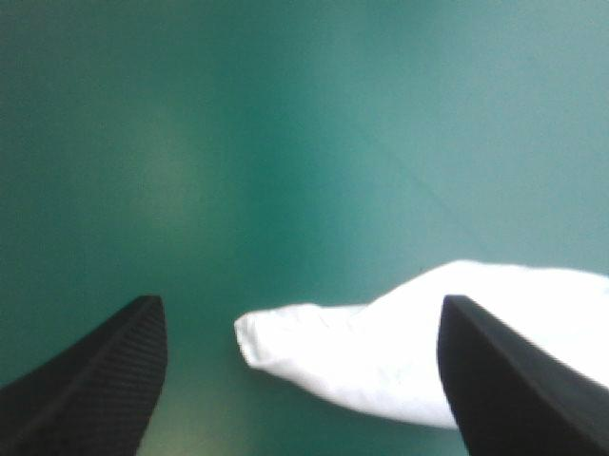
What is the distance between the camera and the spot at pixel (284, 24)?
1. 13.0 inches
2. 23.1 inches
1.
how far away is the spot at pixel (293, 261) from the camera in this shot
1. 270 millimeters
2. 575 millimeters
1.
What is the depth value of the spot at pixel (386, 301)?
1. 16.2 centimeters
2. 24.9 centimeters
2.
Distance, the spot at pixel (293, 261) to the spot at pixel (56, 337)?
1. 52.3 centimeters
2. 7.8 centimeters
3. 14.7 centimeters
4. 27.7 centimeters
3.
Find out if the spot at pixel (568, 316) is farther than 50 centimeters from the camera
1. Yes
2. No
2.
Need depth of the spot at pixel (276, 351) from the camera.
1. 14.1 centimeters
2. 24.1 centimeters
2.
